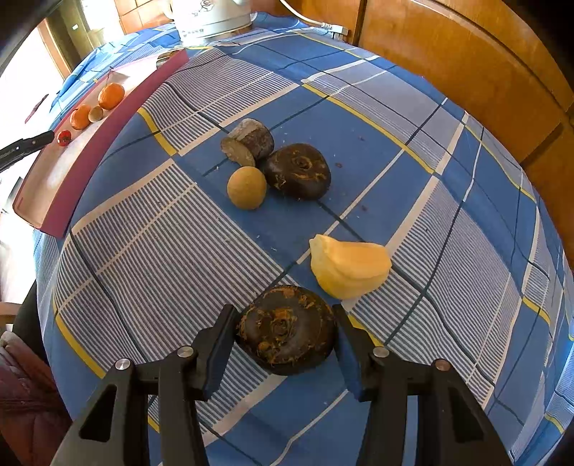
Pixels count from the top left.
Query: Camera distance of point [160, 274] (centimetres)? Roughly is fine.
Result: Approx. 13 centimeters.
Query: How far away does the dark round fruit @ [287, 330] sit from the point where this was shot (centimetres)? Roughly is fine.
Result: Approx. 9 centimeters.
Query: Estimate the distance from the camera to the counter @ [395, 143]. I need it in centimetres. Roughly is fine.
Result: Approx. 17 centimeters.
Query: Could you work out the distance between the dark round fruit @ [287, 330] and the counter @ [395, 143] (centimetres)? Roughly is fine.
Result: Approx. 18 centimeters.
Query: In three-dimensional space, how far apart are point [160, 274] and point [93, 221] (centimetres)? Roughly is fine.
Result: Approx. 8 centimeters.
